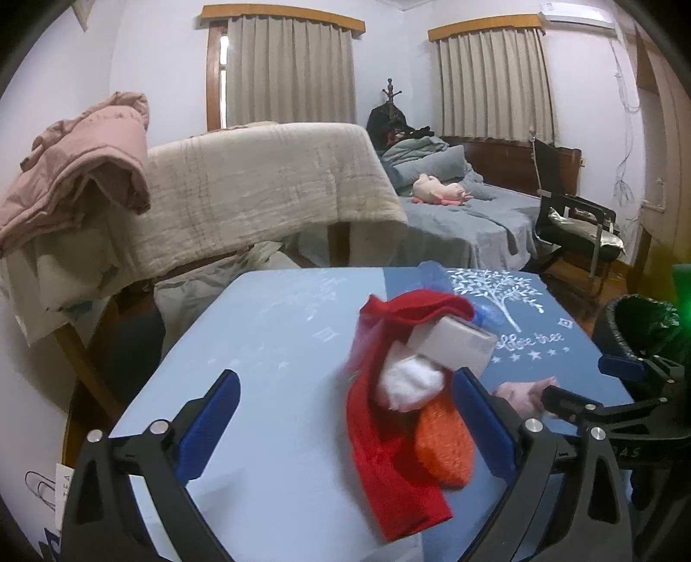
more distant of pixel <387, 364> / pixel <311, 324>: Pixel <311, 324>.
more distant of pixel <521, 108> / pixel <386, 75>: Pixel <386, 75>.
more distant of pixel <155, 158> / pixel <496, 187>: Pixel <496, 187>.
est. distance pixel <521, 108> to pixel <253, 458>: 311 centimetres.
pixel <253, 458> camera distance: 17 centimetres.
